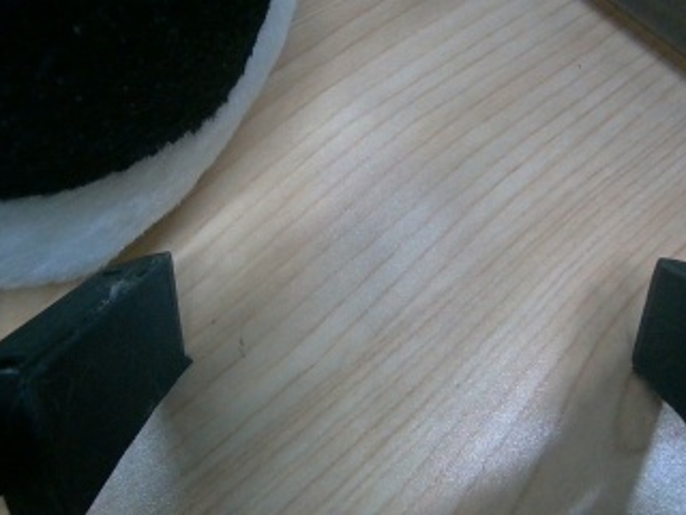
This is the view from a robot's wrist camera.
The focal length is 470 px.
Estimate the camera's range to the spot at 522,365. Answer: 9.4 cm
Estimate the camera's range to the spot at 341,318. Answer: 10.0 cm
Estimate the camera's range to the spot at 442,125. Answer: 12.0 cm
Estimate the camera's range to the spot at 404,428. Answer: 9.0 cm
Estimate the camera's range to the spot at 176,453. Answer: 9.0 cm
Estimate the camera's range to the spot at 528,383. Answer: 9.2 cm
